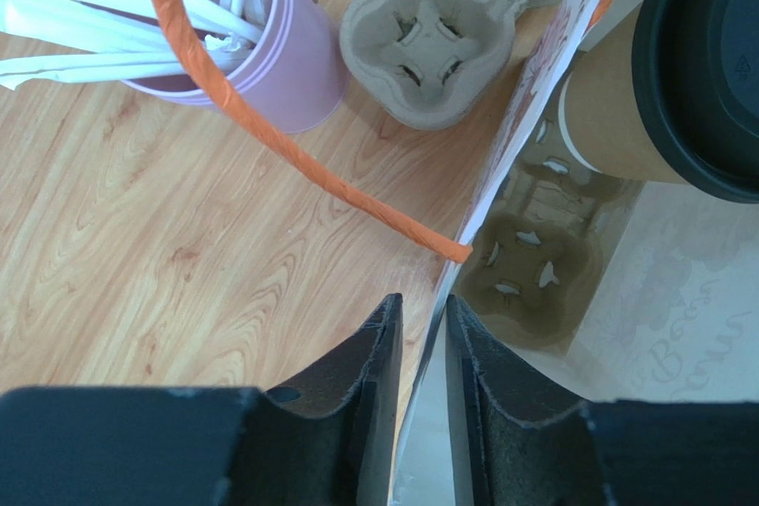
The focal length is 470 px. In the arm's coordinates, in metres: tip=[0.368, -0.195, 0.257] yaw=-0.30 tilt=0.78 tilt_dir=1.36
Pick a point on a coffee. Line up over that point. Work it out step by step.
Coffee: at (737, 86)
Spot straight below the gripper: (449, 246)
Gap right in the picture ~ 0.091 m
Gap up in the picture ~ 0.069 m
Picture right, in the arm's axes = (cos(yaw), sin(yaw)) = (cos(-0.30), sin(-0.30)) = (0.955, -0.296)
Picture up, in the arm's axes = (-sin(yaw), cos(yaw)) = (0.296, 0.955)
Move = gap right * picture right + gap up * picture up = 0.091 * (0.955, -0.296) + 0.069 * (0.296, 0.955) = (0.107, 0.039) m
Target = tip + move = (0.368, -0.195) + (0.107, 0.039) = (0.475, -0.156) m
Length of the move = sqrt(0.107**2 + 0.039**2) = 0.114 m
Lined up to begin with (within 0.02 m)? 0.114 >= 0.02, so no
